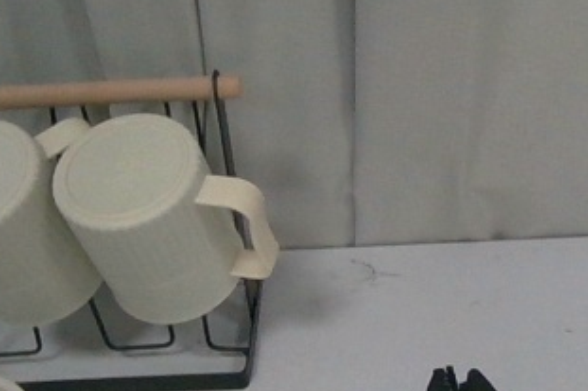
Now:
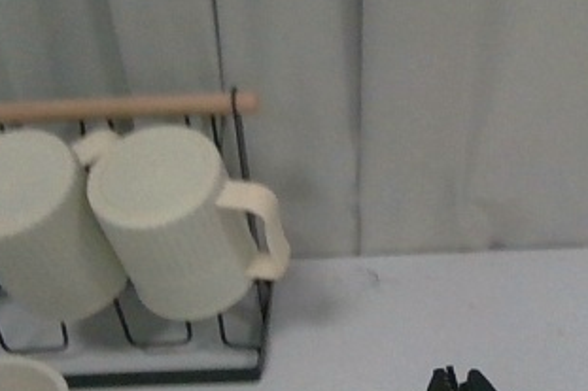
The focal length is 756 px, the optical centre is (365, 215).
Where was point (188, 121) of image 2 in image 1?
[167, 107]
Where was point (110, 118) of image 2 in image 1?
[83, 104]
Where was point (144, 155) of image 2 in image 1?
[115, 148]
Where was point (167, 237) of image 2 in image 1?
[141, 238]
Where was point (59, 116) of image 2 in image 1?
[26, 103]
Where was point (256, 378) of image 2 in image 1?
[243, 383]
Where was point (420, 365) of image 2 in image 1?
[419, 366]
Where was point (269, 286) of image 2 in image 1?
[257, 283]
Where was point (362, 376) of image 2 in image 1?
[357, 381]
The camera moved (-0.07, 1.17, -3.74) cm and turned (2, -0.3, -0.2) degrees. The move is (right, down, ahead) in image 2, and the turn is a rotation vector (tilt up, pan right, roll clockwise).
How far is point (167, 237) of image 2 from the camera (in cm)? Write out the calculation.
In image 1: (141, 238)
Lens distortion: small
With the camera's turn undone = (141, 238) rotated by (-2, 0.3, 0.2) degrees = (145, 264)
Shift in y = 264 - 237 = 27 px
Pixels from centre = 264 - 215 = 49 px
Depth = (focal length * move down - pixels from centre * move ahead) / shift = (756 * 1.17 - 49 * (-3.74)) / 27 = (884.52 - (-183.26)) / 27 = 1067.78 / 27 = 39.5 cm
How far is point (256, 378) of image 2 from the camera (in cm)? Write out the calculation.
In image 1: (243, 383)
Lens distortion: small
With the camera's turn undone = (243, 383) rotated by (-2, 0.3, 0.2) degrees = (245, 410)
Shift in y = 410 - 378 = 32 px
Pixels from centre = 410 - 215 = 195 px
Depth = (focal length * move down - pixels from centre * move ahead) / shift = (756 * 1.17 - 195 * (-3.74)) / 32 = (884.52 - (-729.3)) / 32 = 1613.82 / 32 = 50.4 cm
